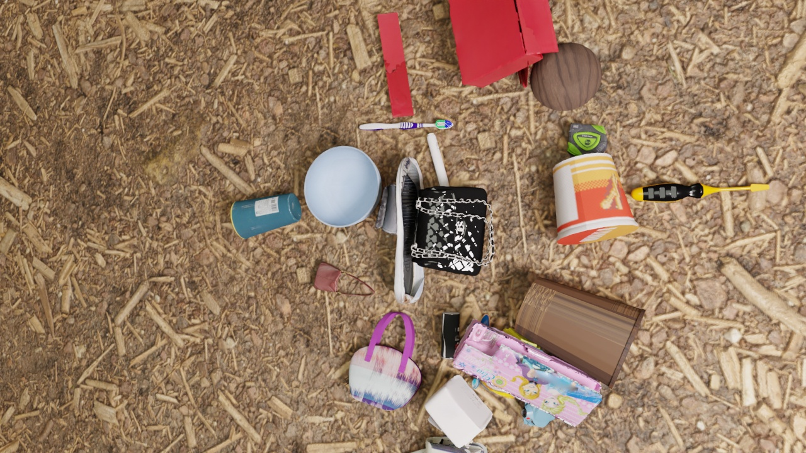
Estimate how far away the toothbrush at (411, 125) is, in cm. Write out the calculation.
Edges: (358, 126), (453, 124)
Actual size across the view ≈ 17.7 cm
Size in pixels = √((453 - 358)² + (126 - 124)²) = 95 px
Focal length ≈ 580 px
Distance = focal length · actual size / size in pixels = 580 · 17.7 / 95 = 108.1 cm
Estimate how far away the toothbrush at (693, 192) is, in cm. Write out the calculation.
Edges: (633, 189), (768, 188)
Actual size across the view ≈ 21.4 cm
Size in pixels = √((768 - 633)² + (189 - 188)²) = 135 px
Distance = focal length · actual size / size in pixels = 580 · 21.4 / 135 = 91.9 cm
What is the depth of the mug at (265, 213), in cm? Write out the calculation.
Edges: (231, 221), (301, 209)
Actual size across the view ≈ 14.0 cm
Size in pixels = √((301 - 231)² + (221 - 209)²) = 71 px
Distance = focal length · actual size / size in pixels = 580 · 14.0 / 71 = 114.4 cm
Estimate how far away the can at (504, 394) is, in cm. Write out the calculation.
Edges: (523, 336), (492, 392)
Actual size across the view ≈ 10.8 cm
Size in pixels = √((523 - 492)² + (392 - 336)²) = 64 px
Distance = focal length · actual size / size in pixels = 580 · 10.8 / 64 = 97.9 cm
